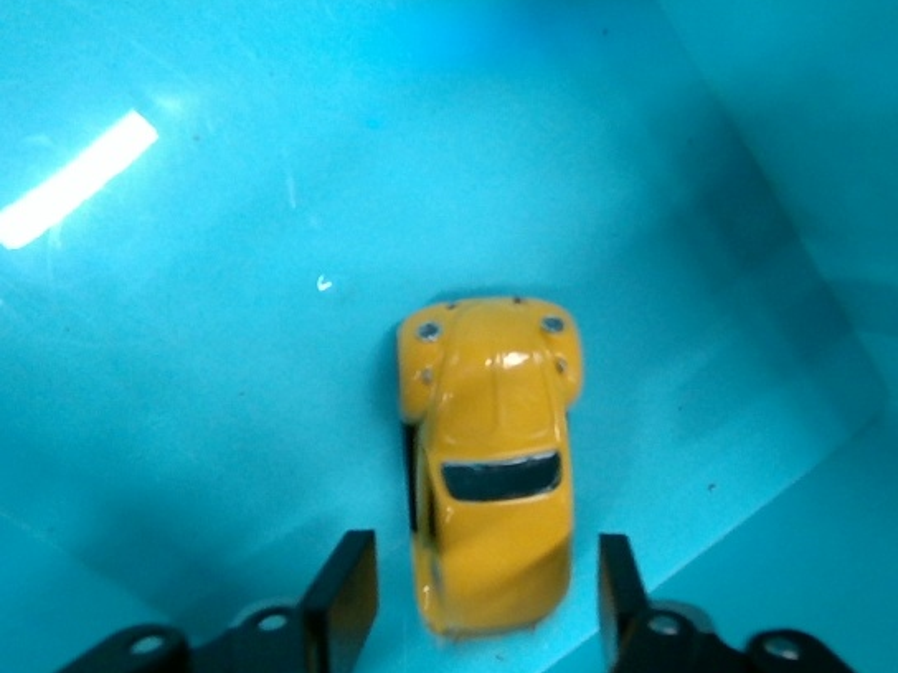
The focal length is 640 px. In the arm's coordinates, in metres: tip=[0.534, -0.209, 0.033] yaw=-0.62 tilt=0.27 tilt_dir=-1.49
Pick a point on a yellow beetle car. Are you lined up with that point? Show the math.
Yellow beetle car: pixel (491, 472)
Spot straight below the gripper: (490, 566)
Gap right in the image ≈ 0.001 m
Gap up in the image ≈ 0.028 m
Image right, in the arm's axes = (cos(yaw), sin(yaw)) = (cos(-0.62), sin(-0.62)) = (0.814, -0.581)
Image up, in the arm's axes = (-sin(yaw), cos(yaw)) = (0.581, 0.814)
Move = gap right * image right + gap up * image up = 0.001 * (0.814, -0.581) + 0.028 * (0.581, 0.814) = (0.017, 0.022) m
Goal = tip + move = (0.534, -0.209) + (0.017, 0.022) = (0.551, -0.187) m
Length of the move = sqrt(0.017^2 + 0.022^2) = 0.028 m
Lined up (within 0.02 m)? 0.028 >= 0.02, so no
